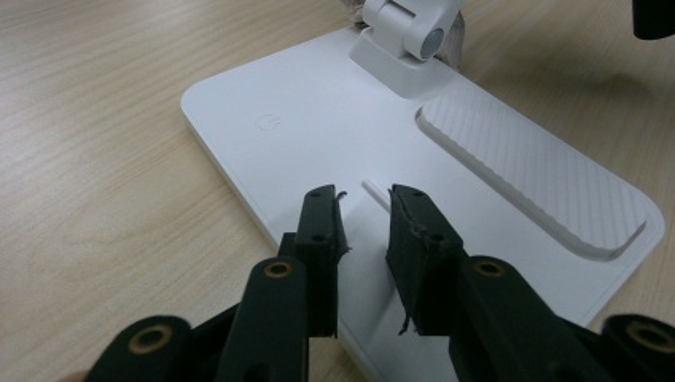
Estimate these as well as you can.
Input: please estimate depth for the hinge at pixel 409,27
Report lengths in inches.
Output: 5.7
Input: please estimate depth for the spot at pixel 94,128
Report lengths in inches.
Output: 6.2
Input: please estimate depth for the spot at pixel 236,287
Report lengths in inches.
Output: 4.6
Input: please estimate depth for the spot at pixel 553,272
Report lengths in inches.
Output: 4.3
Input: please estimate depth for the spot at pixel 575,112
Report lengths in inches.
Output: 7.4
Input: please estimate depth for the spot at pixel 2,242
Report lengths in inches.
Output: 4.7
